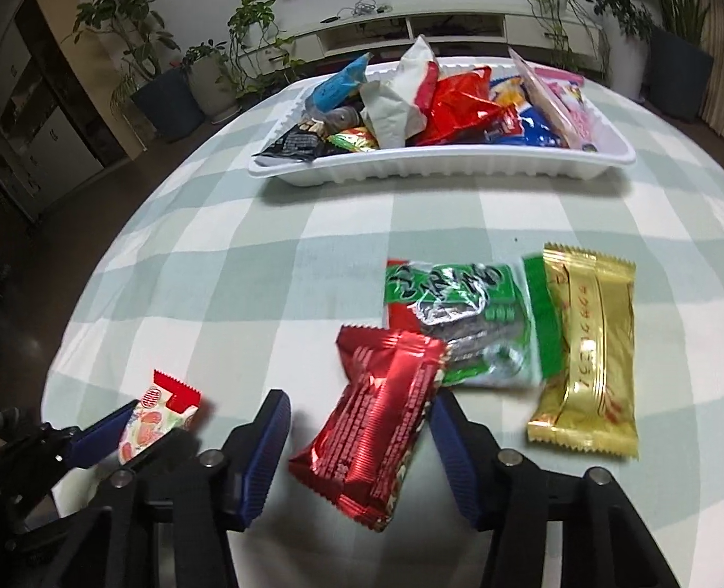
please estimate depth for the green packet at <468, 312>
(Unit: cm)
Somewhere near 12.6cm.
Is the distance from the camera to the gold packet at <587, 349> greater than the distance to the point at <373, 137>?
no
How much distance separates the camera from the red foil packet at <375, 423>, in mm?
The red foil packet at <375, 423> sits about 104mm away.
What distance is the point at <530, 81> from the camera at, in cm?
Roughly 17.9cm.
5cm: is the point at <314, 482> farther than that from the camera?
yes
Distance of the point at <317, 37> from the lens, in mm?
Close to 1392mm.
